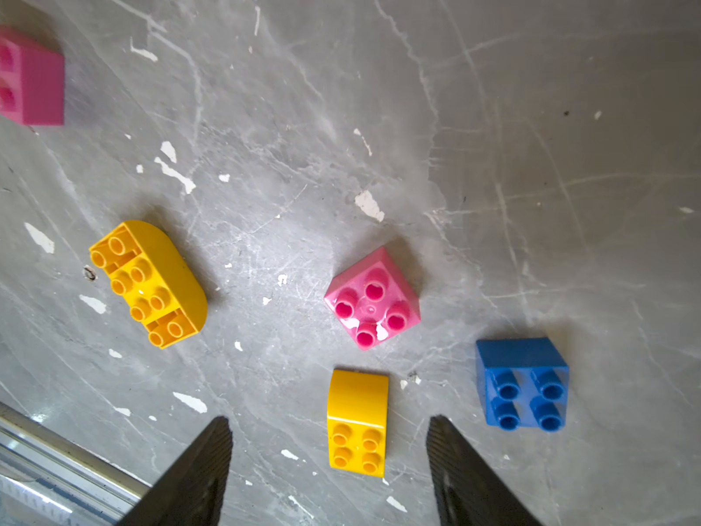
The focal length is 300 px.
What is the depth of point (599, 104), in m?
0.108
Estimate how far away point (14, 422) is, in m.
0.276
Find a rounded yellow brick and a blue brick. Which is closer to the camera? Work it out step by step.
Rounded yellow brick: at (358, 423), depth: about 15.7 cm
Blue brick: at (522, 385), depth: about 12.9 cm
Depths: 12.9 < 15.7
Closer to the camera: blue brick
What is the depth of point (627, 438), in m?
0.149
